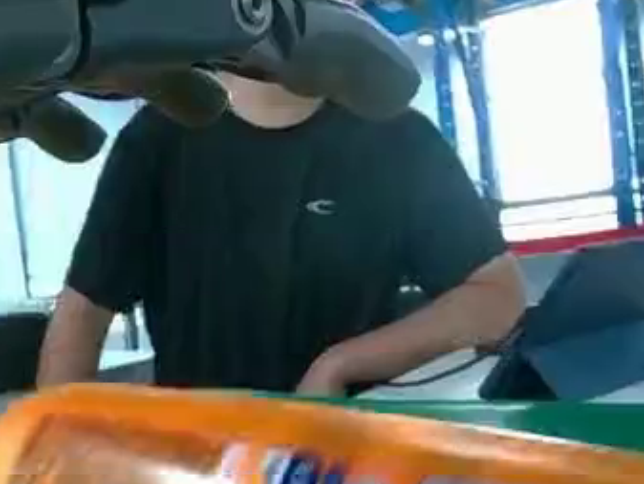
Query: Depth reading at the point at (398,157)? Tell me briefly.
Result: It's about 113.0 cm away.
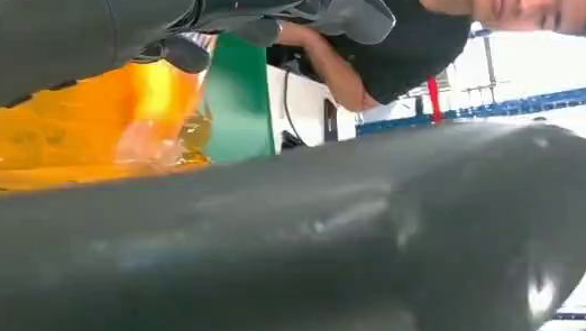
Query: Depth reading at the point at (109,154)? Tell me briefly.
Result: It's about 46.8 cm away.
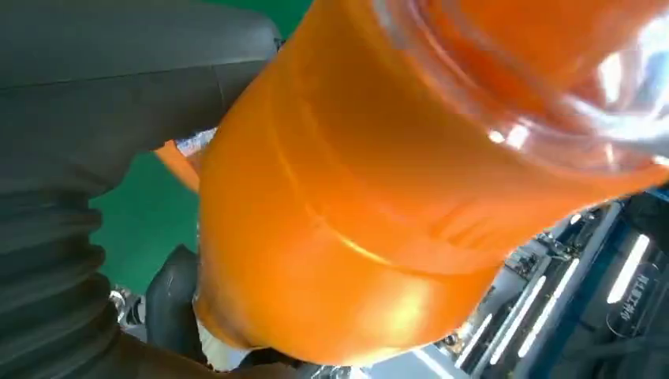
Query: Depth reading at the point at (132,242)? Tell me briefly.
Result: It's about 44.6 cm away.
